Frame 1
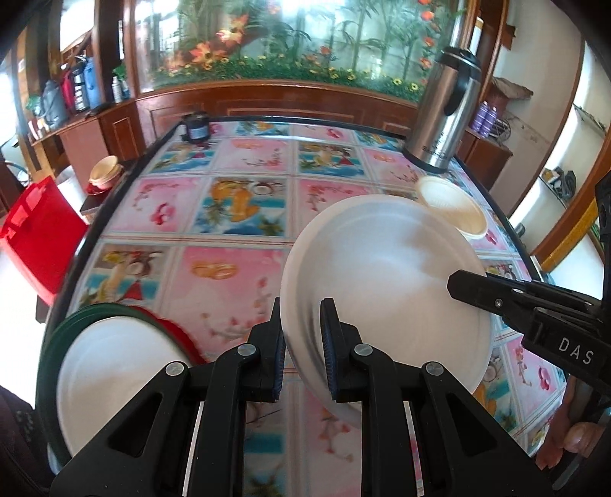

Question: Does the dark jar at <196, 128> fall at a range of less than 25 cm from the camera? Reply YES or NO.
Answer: NO

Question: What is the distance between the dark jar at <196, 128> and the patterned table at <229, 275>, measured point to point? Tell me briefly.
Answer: Around 35.5 cm, point to point.

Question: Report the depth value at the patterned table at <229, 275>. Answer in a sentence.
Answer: I'd say 25.4 cm.

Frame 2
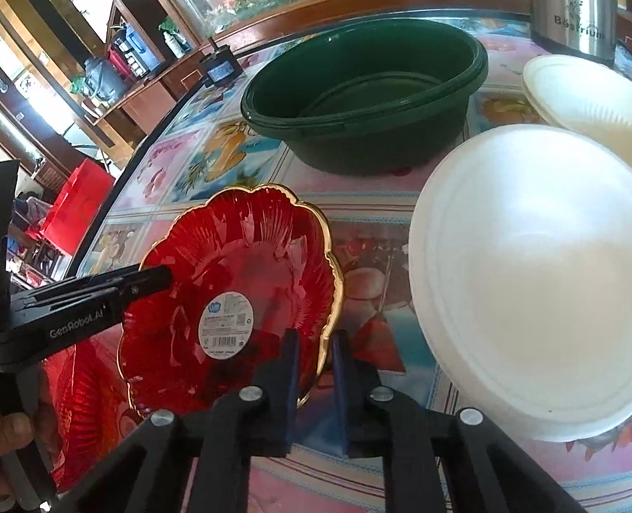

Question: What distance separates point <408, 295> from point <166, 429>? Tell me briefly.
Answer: Roughly 12.1 cm in a straight line.

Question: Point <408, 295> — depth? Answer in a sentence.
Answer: I'd say 14.0 cm.

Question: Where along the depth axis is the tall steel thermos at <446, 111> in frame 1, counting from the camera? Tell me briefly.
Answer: Approximately 34.3 cm.

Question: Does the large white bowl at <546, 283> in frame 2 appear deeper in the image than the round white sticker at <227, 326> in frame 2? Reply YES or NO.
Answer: NO

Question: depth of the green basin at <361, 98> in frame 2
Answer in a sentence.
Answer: I'd say 23.8 cm.

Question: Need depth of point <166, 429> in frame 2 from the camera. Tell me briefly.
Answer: Estimated at 5.9 cm.

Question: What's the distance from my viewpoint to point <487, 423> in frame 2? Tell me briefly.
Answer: Depth: 5.9 cm.

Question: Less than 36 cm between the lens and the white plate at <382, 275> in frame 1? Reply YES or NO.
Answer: YES

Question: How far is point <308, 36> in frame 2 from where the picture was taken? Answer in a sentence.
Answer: Point <308, 36> in frame 2 sits about 39.7 cm away.

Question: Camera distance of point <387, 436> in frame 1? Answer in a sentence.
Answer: That's 4.2 cm.

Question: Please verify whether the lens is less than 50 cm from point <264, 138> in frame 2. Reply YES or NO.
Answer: YES

